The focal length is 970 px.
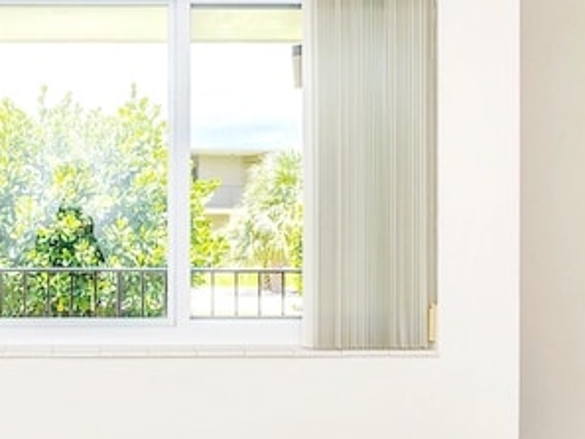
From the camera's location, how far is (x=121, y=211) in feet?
10.9

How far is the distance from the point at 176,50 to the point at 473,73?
1.01 metres

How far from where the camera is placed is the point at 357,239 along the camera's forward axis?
3.31 metres

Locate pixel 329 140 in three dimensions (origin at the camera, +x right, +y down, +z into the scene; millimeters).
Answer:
(122, -266, 3290)

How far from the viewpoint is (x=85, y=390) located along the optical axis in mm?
3166

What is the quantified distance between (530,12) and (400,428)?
95.4 inches

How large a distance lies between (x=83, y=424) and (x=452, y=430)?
4.04 ft

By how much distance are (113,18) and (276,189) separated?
826 millimetres

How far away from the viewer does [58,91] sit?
328 cm

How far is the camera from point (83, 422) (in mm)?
3161

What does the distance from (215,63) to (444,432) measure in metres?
1.47

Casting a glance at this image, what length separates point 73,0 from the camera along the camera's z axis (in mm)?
3248

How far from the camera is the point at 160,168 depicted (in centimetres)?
334

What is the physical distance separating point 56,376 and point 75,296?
298 millimetres

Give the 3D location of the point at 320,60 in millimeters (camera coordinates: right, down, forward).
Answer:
(89, -539, 3288)

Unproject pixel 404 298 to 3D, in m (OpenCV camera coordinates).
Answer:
(0.37, 0.26, 3.32)

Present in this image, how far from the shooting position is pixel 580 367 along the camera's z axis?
16.1 ft

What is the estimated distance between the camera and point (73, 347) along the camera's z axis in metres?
3.19
